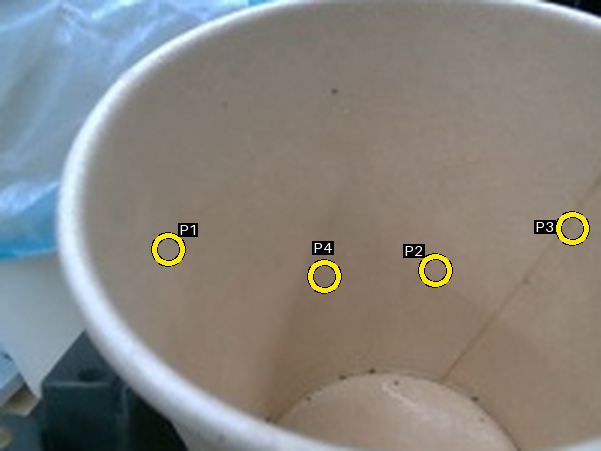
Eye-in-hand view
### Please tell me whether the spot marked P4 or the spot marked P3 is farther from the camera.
The spot marked P4

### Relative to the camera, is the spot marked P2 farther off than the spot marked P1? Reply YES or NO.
YES

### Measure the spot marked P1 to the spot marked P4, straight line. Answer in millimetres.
51 millimetres

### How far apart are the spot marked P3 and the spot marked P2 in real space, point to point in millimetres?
39 millimetres

